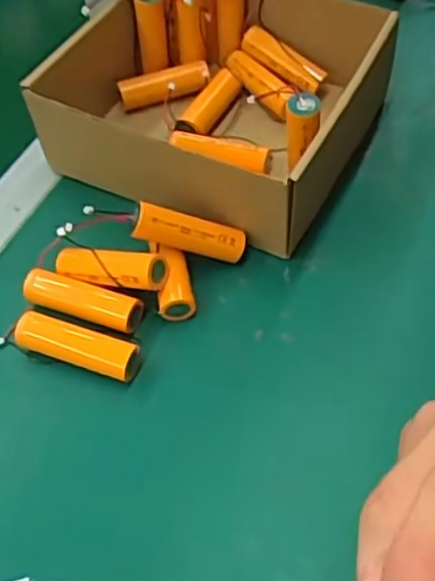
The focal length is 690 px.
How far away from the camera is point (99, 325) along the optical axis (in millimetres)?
416

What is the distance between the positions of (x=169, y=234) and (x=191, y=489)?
150mm

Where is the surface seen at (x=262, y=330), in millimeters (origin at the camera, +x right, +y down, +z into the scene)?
(27, 24, 410)

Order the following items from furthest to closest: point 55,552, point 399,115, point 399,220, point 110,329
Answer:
point 399,115 > point 399,220 > point 110,329 > point 55,552

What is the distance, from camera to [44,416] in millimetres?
395

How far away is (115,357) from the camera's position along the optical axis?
1.294 feet

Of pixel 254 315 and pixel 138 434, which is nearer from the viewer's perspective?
pixel 138 434

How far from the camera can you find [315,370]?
1.287 ft

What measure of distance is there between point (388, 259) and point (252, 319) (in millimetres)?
99

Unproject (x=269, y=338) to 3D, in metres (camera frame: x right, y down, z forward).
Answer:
(0.031, 0.029, 0.406)

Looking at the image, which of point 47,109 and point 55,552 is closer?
point 55,552

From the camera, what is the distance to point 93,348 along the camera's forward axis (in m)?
0.399

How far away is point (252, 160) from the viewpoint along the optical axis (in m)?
0.476

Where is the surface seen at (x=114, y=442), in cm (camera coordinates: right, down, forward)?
(-5.6, 8.3, 37.8)

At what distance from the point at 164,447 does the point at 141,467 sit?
0.016 meters

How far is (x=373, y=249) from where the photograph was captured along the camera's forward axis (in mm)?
441

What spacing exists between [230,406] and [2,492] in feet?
0.423

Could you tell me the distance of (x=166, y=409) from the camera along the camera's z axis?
1.269 feet

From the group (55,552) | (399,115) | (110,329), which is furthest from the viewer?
(399,115)

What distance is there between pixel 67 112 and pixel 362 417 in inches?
10.14

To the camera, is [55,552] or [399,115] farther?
[399,115]

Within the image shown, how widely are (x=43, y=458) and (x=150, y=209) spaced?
153 mm

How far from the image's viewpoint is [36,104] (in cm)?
45.1
